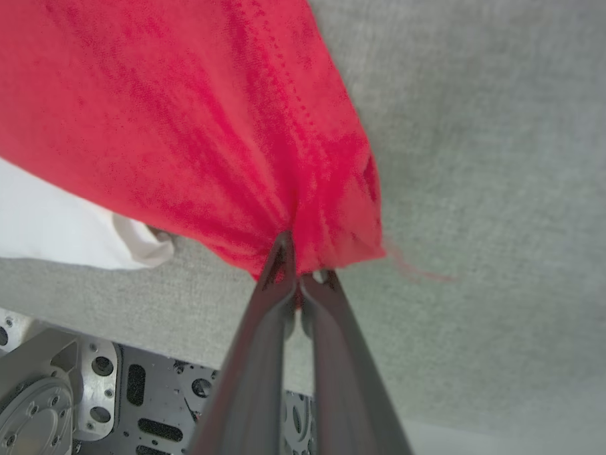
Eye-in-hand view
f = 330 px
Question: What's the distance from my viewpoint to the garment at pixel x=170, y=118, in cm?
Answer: The depth is 10.9 cm.

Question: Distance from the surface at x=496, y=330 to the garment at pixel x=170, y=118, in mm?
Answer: They're about 140 mm apart.

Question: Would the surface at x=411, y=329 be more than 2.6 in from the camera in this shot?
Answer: yes

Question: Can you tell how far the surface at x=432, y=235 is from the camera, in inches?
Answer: Somewhere near 4.6 in.

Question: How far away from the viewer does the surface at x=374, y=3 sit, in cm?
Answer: About 9.6 cm.

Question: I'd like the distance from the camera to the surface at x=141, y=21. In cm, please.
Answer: Roughly 9.8 cm from the viewpoint.

